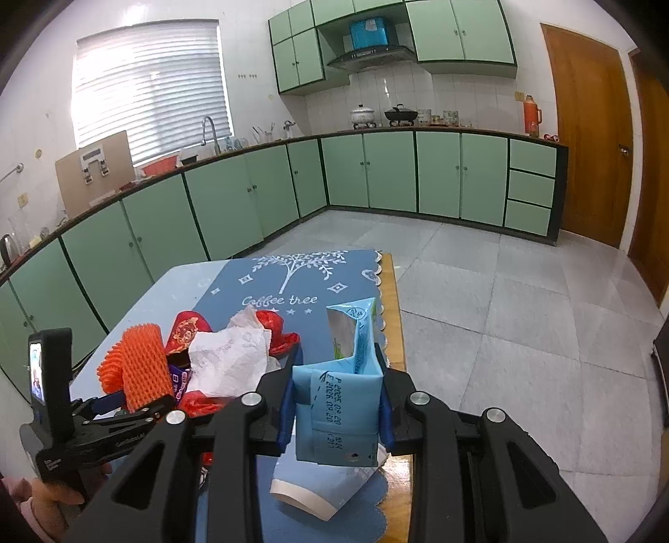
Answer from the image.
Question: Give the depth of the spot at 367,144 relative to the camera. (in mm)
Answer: 1950mm, roughly.

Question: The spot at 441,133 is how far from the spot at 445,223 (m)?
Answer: I'd say 0.739m.

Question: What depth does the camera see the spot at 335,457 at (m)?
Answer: Roughly 0.090m.

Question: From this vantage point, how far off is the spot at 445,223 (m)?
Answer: Somewhere near 1.925m.

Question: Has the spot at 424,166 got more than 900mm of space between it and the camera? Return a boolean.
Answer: true

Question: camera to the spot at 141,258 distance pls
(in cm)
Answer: The spot at 141,258 sits about 121.4cm away.

